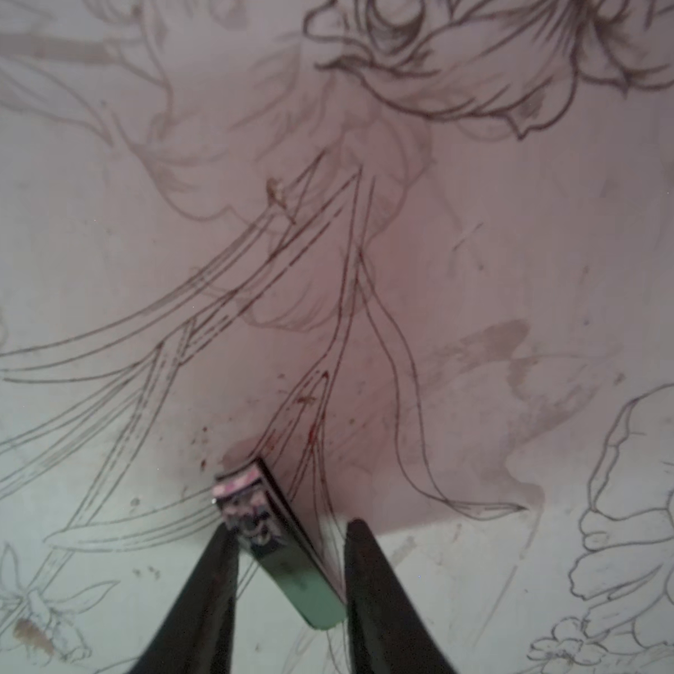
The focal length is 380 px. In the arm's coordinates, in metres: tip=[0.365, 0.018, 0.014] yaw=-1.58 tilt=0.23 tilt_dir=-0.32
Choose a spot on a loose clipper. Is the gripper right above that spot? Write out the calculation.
Loose clipper: pixel (286, 563)
Going straight down, the gripper lands at: (294, 545)
Error right in the picture ~ -0.003 m
Error up in the picture ~ 0.000 m
Picture right, in the arm's axes = (cos(yaw), sin(yaw)) = (cos(-1.58), sin(-1.58)) = (-0.009, -1.000)
Picture up, in the arm's axes = (-sin(yaw), cos(yaw)) = (1.000, -0.009)
Move = error right * picture right + error up * picture up = -0.003 * (-0.009, -1.000) + 0.000 * (1.000, -0.009) = (0.000, 0.003) m
New position = tip + move = (0.365, 0.018) + (0.000, 0.003) = (0.365, 0.021) m
Distance to move = sqrt(0.000**2 + 0.003**2) = 0.003 m
Lined up (within 0.02 m)? 0.003 < 0.02, so yes
